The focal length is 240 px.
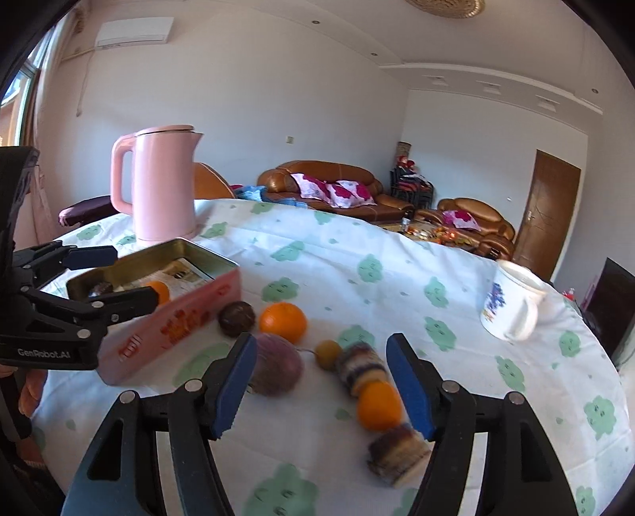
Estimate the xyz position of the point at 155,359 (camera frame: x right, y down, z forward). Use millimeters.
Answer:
(-155, 81, 180)

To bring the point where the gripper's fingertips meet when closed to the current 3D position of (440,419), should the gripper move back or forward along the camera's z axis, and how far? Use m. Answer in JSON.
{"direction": "back", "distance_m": 0.069}

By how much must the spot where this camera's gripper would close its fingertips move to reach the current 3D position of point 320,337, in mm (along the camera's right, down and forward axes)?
(-1, 31, 122)

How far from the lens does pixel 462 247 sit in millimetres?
1938

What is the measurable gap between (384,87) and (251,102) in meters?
2.517

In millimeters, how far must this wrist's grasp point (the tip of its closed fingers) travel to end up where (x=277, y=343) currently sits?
57

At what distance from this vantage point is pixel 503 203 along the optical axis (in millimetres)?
3002

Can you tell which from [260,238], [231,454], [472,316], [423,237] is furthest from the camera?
[423,237]

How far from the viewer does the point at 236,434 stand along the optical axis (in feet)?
0.459

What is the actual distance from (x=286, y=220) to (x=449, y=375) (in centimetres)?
38.5

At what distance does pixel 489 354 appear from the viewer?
24.8 cm

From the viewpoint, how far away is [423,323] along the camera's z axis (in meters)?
0.296

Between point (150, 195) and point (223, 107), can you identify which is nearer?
point (150, 195)

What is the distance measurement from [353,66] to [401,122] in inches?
63.01

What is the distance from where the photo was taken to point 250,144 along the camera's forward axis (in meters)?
2.386

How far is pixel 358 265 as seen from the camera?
16.37 inches

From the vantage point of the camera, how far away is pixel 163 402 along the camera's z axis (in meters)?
0.063

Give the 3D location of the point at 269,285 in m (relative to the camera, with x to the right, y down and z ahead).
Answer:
(-0.070, 0.017, 0.327)

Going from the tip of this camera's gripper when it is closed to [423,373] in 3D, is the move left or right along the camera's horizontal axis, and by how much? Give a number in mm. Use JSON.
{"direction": "right", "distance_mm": 38}

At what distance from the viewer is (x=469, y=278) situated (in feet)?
1.230

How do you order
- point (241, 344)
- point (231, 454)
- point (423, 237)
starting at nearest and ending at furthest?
point (241, 344) < point (231, 454) < point (423, 237)

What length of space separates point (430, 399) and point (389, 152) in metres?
4.685

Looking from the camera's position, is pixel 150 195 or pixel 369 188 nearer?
pixel 150 195

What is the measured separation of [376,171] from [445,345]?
13.886ft

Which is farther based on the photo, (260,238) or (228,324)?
(260,238)

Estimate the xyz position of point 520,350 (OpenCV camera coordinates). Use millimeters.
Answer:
(294, 113, 254)

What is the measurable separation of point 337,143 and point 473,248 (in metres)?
2.342
